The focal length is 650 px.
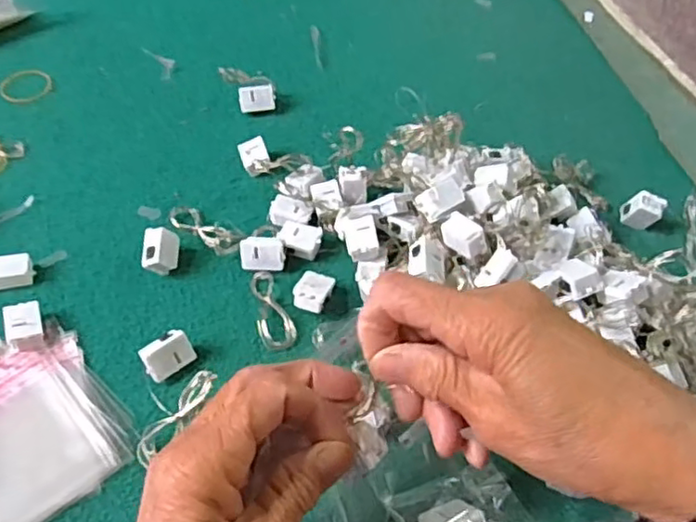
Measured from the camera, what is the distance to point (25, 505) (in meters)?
0.323

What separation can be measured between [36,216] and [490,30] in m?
0.424

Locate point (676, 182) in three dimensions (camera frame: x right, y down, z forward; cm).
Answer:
(24.2, -5.8, 48.0)

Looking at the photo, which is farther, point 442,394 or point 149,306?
point 149,306

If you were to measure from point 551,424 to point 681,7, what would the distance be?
1805 mm

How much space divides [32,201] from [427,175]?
0.914 feet

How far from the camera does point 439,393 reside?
254mm

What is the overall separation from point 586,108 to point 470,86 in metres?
0.097

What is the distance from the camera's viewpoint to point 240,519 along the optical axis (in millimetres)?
232

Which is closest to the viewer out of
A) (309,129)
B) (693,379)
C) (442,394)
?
(442,394)

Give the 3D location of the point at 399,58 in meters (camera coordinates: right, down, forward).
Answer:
(0.045, -0.179, 0.574)

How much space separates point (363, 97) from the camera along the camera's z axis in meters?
0.541

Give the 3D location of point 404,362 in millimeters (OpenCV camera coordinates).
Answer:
(23, 41, 264)

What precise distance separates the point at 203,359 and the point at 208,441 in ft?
0.522

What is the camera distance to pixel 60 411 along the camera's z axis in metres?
0.356

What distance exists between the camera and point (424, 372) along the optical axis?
10.17 inches

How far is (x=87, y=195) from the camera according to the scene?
466 mm

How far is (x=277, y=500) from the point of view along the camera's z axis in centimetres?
23.9

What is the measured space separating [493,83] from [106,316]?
1.208ft

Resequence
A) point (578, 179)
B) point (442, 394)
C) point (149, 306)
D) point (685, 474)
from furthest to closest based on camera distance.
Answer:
point (578, 179) > point (149, 306) > point (442, 394) > point (685, 474)

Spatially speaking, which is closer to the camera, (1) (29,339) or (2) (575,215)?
(1) (29,339)

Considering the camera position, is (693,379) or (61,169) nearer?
(693,379)

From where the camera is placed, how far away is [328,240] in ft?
1.422
